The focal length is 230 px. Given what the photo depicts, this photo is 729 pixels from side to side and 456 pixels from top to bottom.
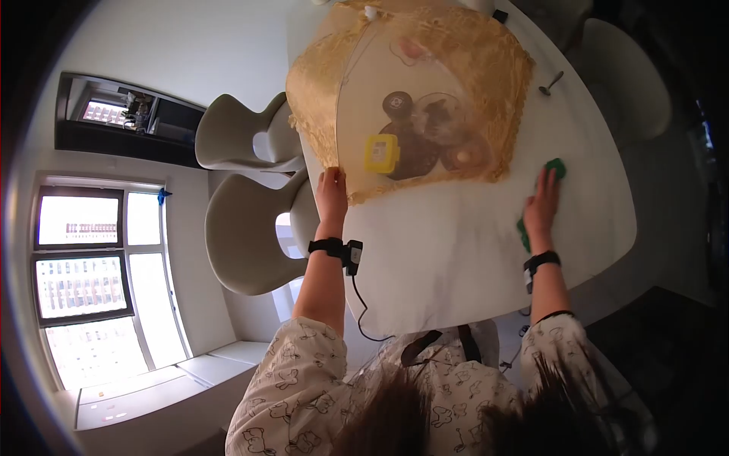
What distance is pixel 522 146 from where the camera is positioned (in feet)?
1.387

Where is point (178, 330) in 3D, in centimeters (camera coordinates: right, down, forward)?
(-165.0, 82.6, 139.5)

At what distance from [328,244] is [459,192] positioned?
0.306 metres

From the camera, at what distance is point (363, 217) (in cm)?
68.0

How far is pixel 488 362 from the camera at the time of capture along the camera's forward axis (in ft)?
1.426

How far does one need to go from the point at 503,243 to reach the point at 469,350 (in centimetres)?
24.0

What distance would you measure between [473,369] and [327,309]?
9.71 inches

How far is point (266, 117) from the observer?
1136mm

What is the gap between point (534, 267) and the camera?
34.1cm

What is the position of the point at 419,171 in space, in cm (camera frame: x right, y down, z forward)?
(11.8, -14.8, 51.4)

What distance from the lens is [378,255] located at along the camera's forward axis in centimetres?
62.2

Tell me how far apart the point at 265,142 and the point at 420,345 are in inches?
47.99

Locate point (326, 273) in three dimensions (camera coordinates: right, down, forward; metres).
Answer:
(-0.070, 0.065, 0.386)

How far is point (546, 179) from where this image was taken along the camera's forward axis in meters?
0.379

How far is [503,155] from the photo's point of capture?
0.424 metres

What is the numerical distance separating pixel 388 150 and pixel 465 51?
268mm

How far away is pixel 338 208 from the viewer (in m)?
0.447
